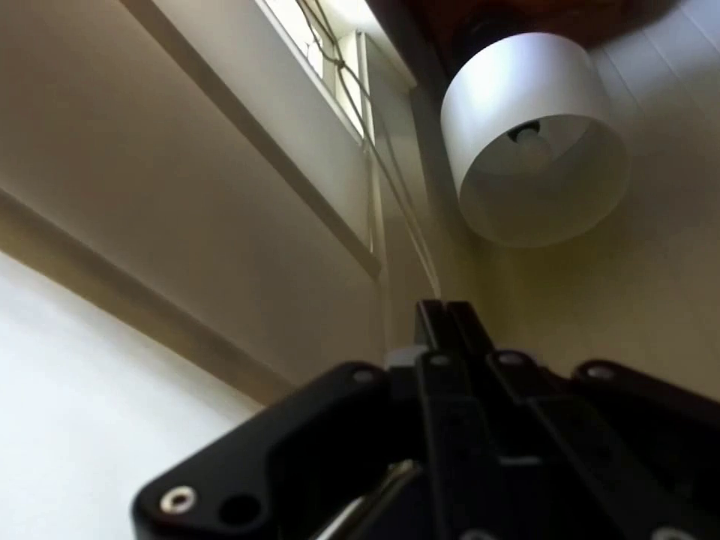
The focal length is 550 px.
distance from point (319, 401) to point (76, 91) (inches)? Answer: approx. 11.7 inches
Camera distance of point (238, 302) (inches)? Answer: approx. 15.2 inches
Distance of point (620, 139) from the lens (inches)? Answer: approx. 31.6 inches
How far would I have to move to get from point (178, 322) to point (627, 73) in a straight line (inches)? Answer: approx. 41.6 inches
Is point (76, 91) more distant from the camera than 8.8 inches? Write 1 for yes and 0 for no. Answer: 1
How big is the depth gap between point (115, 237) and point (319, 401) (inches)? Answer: approx. 7.7 inches
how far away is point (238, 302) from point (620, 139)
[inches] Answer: approx. 25.8 inches
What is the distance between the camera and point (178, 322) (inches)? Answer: approx. 12.8 inches
